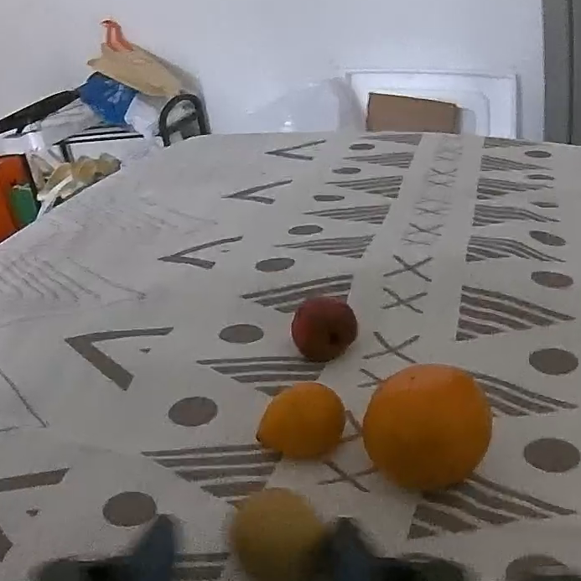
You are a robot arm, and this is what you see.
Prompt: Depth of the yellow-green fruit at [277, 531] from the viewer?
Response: about 13.4 cm

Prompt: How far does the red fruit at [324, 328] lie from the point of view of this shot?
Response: about 23.1 cm

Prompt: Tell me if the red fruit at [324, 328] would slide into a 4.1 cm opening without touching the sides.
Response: yes

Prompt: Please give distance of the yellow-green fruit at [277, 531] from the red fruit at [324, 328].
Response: about 11.2 cm

